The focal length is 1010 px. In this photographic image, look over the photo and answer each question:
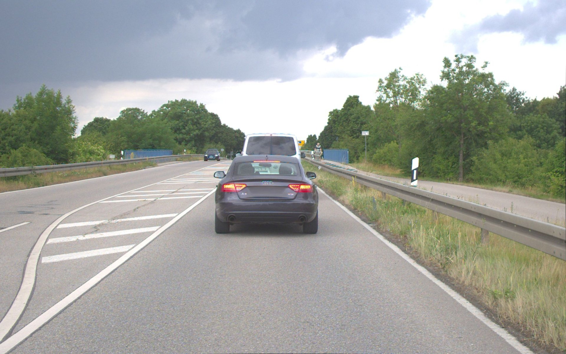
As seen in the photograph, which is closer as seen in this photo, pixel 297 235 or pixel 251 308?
pixel 251 308

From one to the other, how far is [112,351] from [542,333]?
11.1 ft

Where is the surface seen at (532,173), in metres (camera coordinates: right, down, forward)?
(10.05, 0.02, 40.40)

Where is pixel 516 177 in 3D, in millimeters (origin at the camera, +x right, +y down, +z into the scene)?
(9619, 146, 41193)

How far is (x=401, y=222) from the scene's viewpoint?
18.3 meters

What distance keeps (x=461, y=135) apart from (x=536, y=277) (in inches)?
1578

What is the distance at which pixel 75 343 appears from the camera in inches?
309

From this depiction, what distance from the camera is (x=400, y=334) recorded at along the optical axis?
8345 mm

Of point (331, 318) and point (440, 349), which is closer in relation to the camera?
point (440, 349)

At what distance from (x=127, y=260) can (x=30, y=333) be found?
17.3 ft

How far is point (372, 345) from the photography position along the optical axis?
7.88 metres

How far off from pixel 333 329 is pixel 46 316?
8.47 ft

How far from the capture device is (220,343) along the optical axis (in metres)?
7.99

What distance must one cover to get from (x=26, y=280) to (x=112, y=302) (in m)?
2.02

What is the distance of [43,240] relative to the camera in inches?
645

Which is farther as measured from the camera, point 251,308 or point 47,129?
point 47,129

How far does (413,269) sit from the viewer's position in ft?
41.8

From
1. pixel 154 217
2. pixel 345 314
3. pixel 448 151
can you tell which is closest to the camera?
pixel 345 314

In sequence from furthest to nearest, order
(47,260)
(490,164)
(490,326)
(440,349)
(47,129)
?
1. (47,129)
2. (490,164)
3. (47,260)
4. (490,326)
5. (440,349)

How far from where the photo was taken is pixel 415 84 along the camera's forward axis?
201 ft

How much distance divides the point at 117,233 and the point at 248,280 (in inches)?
259

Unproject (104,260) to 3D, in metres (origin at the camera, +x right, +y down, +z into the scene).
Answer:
(-2.38, 1.16, 13.60)

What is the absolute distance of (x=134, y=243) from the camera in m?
15.9
